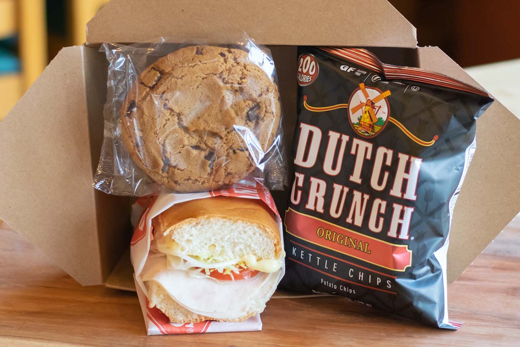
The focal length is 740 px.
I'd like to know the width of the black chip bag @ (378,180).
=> About 4.2 inches.
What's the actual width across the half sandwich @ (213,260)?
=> About 3.2 inches.
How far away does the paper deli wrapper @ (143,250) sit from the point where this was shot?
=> About 18.6 inches.
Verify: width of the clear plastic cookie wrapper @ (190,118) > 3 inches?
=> Yes.
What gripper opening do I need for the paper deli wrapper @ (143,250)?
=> About 3.6 inches.
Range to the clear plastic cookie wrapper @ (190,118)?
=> About 17.9 inches.
